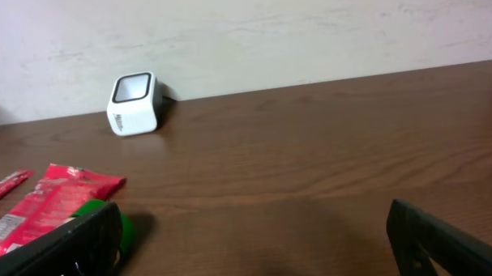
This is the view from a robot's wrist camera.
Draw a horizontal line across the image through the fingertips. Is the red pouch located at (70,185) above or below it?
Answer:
above
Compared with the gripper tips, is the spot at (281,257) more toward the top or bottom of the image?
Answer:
bottom
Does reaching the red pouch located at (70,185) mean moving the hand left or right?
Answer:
left
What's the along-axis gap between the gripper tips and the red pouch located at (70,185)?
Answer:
8.2 inches
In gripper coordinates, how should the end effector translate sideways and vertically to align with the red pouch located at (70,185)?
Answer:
left 9.5 inches, down 5.5 inches
